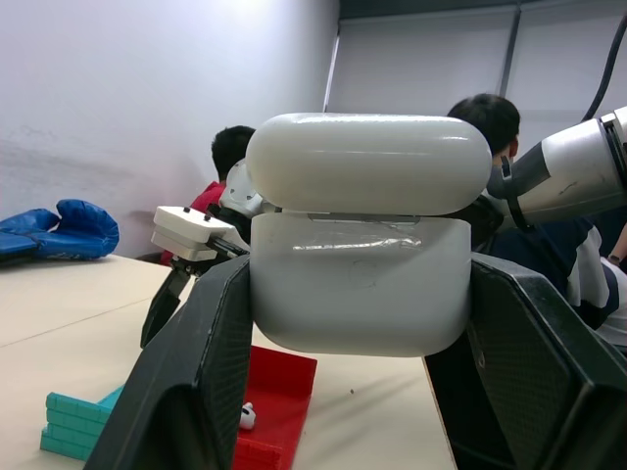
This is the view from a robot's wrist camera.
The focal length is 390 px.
Operator: Is the separation between the spot at pixel 600,184 and the camera under 370 mm?
Robot: Yes
Operator: Camera-to-spot at pixel 17,234 range? Reply in plain English.
Robot: 651 mm or so.
Operator: distance from camera to the spot at pixel 409,251? Reply in plain English.
Robot: It's about 86 mm away.
Operator: Is the spot at pixel 454,250 farther from the camera than the spot at pixel 216,223, or is it the other way around? Reply in plain English.
Robot: The spot at pixel 216,223 is deeper.
Operator: what's the real distance the spot at pixel 404,164 to the spot at pixel 600,184
Reply in plain English.
Robot: About 284 mm.
Operator: How far apart, point to point, are the spot at pixel 216,223 and the spot at pixel 409,251? Reply in plain English.
Robot: 224 mm
